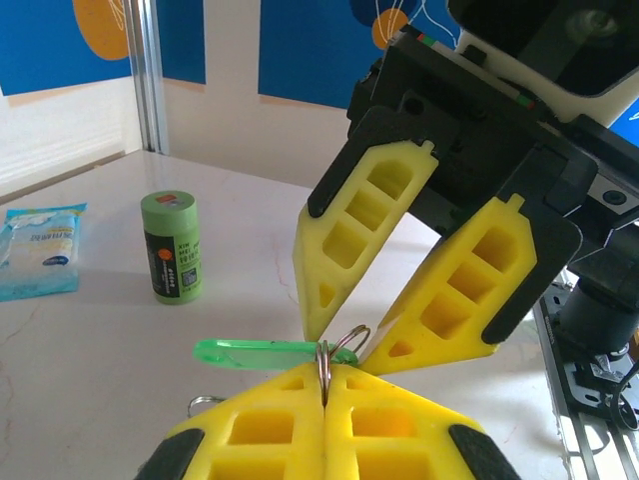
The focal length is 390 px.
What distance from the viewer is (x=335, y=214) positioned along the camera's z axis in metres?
0.11

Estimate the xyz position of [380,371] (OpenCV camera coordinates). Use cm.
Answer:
(1.7, 3.6, 10.8)

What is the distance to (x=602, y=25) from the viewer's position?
8.0 cm

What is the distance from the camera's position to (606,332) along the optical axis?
375 mm

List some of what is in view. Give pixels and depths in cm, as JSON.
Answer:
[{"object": "green cylinder", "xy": [172, 249], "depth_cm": 36.9}]

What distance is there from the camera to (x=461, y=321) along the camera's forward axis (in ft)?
0.35

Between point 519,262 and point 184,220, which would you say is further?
point 184,220

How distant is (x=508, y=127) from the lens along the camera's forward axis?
0.11m

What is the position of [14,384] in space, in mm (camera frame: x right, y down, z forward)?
(-242, 114, 307)

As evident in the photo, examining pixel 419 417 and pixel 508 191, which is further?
pixel 508 191

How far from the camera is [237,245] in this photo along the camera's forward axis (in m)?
0.51

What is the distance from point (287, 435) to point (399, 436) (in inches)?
0.82

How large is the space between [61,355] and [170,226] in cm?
14.3

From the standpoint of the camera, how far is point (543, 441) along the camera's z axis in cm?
31.2

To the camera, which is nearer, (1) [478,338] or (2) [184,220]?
(1) [478,338]

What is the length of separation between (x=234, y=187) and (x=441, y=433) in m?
0.63

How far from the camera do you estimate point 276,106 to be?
73.6cm

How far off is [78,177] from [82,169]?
67 millimetres
